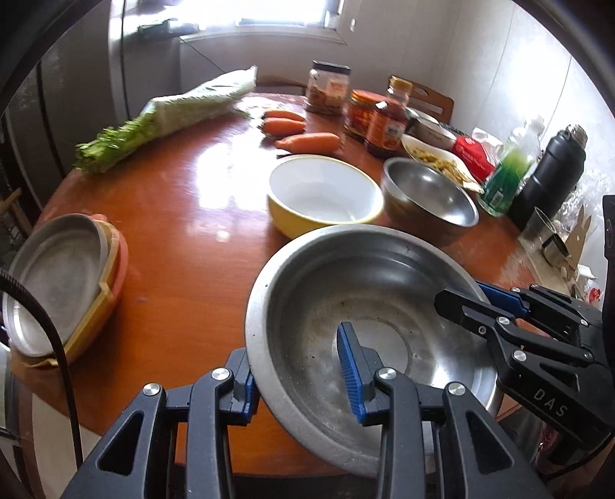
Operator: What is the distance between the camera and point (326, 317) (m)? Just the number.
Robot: 0.139
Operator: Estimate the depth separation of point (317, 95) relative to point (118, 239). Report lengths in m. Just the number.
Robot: 0.304
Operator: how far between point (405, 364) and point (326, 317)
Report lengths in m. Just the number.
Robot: 0.060
